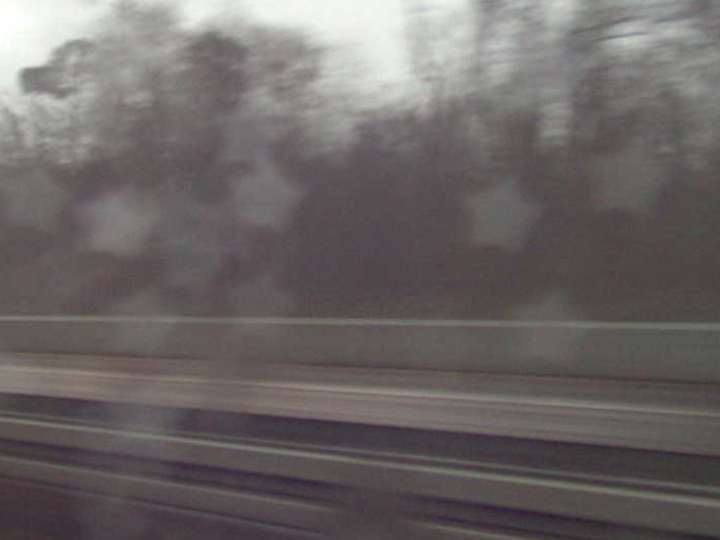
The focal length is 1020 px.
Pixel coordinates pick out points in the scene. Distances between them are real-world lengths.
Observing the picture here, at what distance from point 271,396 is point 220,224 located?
2.65 ft

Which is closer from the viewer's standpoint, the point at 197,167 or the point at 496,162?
the point at 496,162

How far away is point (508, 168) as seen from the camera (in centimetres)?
3990

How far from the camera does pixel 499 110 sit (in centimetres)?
4140

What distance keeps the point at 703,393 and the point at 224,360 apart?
1.95m

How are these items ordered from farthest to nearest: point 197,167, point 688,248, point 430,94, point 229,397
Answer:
point 430,94, point 197,167, point 229,397, point 688,248

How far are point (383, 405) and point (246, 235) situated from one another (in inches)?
37.1

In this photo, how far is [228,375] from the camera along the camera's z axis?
178 inches

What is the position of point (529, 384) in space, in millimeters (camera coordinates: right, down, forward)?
(588, 398, 3782)

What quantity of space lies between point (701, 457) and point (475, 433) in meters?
0.88

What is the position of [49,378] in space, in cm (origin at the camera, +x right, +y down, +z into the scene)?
(-163, 56, 519)

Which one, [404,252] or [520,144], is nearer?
[404,252]

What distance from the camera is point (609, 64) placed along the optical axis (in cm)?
3563

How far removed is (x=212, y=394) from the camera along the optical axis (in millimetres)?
4730

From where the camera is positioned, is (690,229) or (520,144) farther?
(520,144)

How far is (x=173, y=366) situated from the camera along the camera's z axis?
4.63 meters

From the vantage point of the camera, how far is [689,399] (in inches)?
138

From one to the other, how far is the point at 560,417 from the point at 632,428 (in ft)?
0.87

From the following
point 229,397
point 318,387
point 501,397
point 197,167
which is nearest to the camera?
point 501,397

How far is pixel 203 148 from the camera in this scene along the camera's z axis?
4928 centimetres

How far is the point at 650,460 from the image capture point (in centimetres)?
413

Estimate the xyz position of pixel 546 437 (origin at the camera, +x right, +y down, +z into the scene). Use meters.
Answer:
(0.74, 0.66, 4.30)

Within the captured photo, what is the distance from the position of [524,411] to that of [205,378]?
4.74 feet
